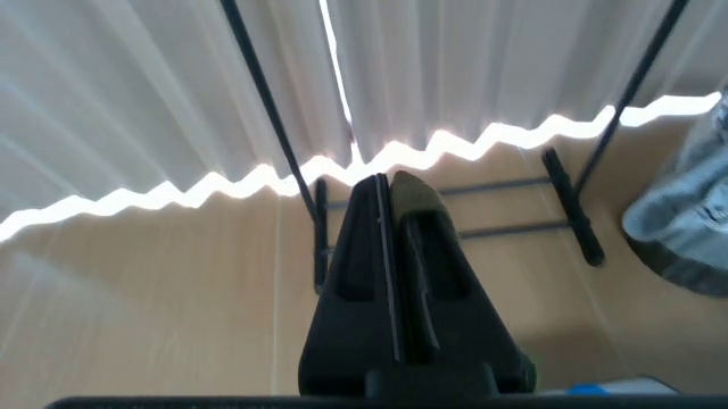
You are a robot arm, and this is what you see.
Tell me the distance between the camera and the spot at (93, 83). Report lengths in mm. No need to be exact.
Approximately 939 millimeters.
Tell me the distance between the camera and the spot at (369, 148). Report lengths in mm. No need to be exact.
Approximately 1224 millimeters.
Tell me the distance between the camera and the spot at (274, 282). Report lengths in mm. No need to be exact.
Approximately 1105 millimeters.
